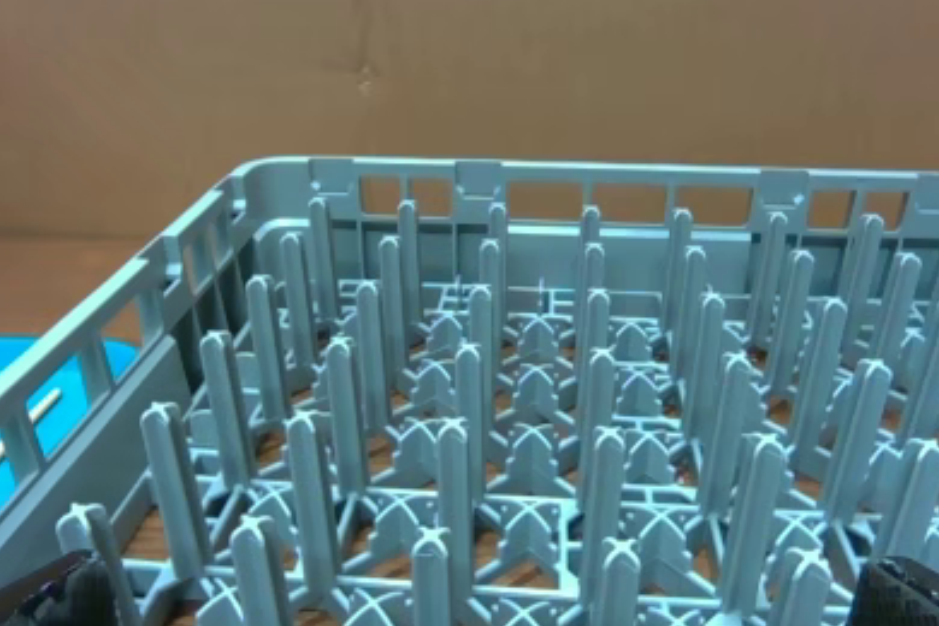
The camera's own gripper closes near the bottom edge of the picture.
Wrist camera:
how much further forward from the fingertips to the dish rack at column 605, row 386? Around 250 millimeters
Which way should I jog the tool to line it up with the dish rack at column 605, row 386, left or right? Right
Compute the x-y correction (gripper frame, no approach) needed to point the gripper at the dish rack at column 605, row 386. Right: 55 millimeters, then down: 113 millimeters
